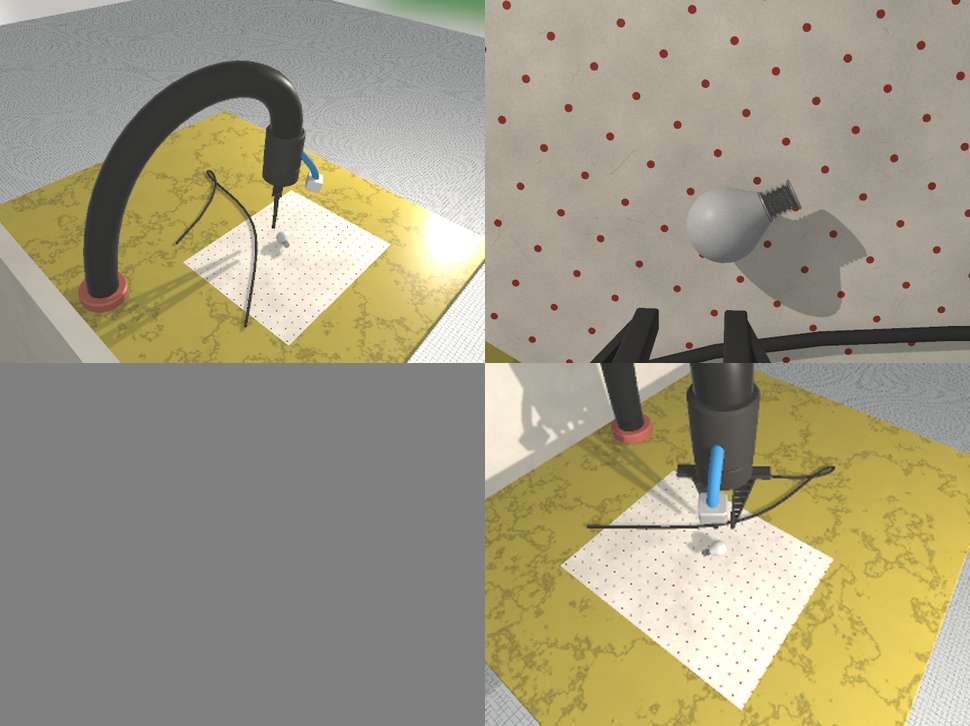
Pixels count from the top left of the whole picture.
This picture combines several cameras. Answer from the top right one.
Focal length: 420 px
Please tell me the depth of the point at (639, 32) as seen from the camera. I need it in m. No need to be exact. approximately 0.15 m
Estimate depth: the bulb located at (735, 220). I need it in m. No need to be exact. approximately 0.14 m
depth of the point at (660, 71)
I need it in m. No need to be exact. approximately 0.15 m
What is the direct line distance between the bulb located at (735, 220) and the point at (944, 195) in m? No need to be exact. approximately 0.08 m
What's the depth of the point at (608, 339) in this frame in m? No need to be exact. approximately 0.18 m
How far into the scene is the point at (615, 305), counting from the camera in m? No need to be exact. approximately 0.17 m
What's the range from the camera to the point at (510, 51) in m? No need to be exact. approximately 0.15 m
